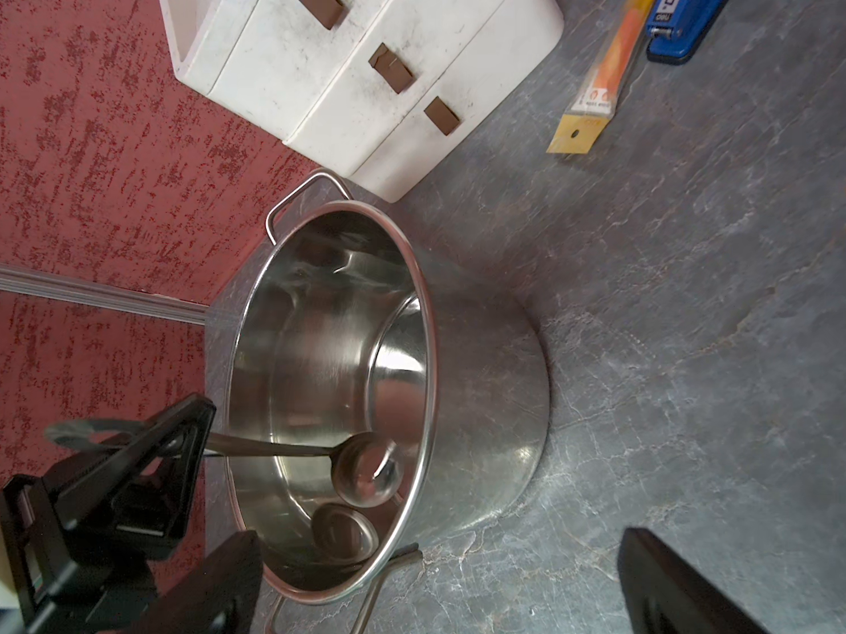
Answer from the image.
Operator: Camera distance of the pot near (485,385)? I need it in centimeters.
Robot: around 24.2 centimeters
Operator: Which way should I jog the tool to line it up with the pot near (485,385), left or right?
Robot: right
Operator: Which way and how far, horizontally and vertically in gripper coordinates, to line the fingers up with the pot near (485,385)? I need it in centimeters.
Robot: right 3.0 centimeters, then down 4.6 centimeters
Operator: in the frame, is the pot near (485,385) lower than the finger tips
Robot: no
